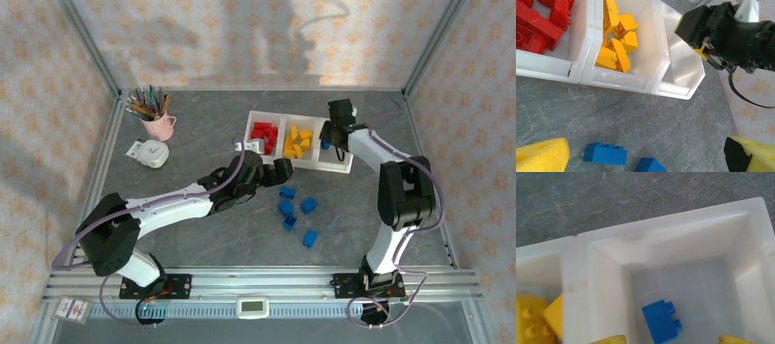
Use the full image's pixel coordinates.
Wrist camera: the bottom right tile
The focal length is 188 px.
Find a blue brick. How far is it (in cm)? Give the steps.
Pixel: (661, 323)
Edge pixels: (655, 301), (670, 340)
Span in pixels = √((670 − 655)² + (340 − 301)²) = 42 px
Real span ≈ 3.3 cm
Depth = focal length × real span / span in pixels = 188 × 3.3 / 42 = 14.8 cm
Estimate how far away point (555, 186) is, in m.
0.23
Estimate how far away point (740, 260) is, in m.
0.14
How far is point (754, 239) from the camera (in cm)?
11.1
